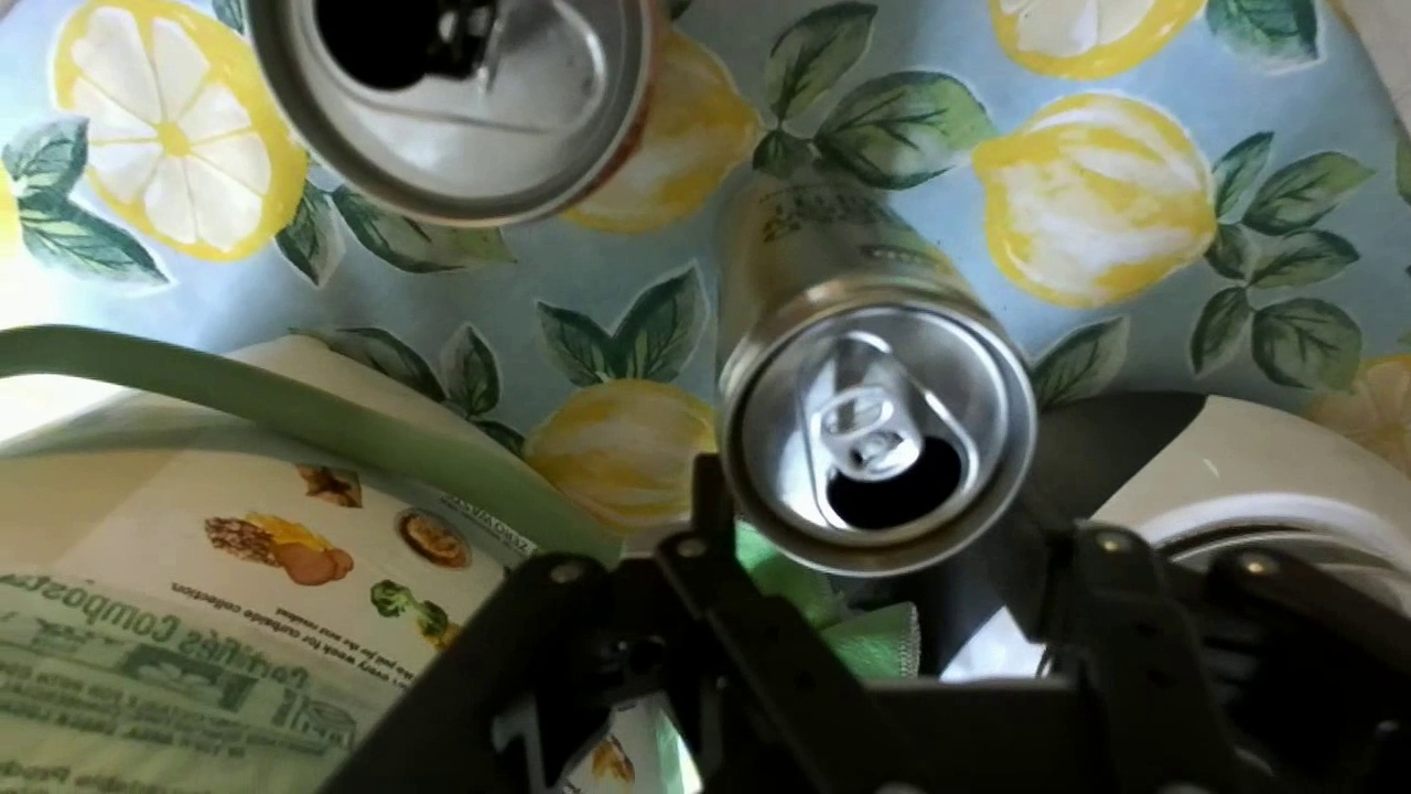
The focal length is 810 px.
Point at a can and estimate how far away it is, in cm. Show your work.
Location: (463, 100)
Opposite edges: (284, 113), (643, 113)
Size in pixels = 643 − 284 = 359 px
Actual size ≈ 5.0 cm
Distance from the camera = focal length × actual size ÷ size in pixels = 810 × 5.0 ÷ 359 = 11.3 cm
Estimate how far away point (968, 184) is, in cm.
27.1
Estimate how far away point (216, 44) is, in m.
0.245
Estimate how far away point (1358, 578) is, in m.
0.275
